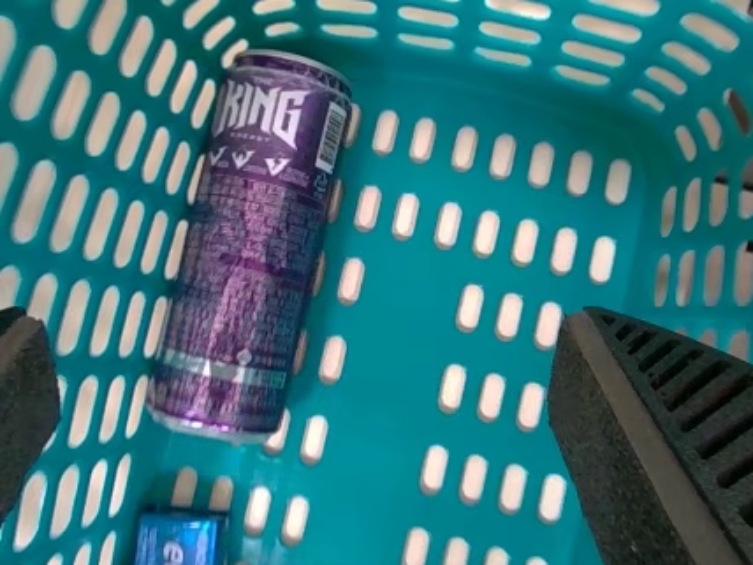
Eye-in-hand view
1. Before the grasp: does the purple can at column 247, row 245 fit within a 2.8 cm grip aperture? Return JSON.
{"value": false}
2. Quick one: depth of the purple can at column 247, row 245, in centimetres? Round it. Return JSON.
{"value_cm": 27}
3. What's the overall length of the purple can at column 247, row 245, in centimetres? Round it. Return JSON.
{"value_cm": 15}
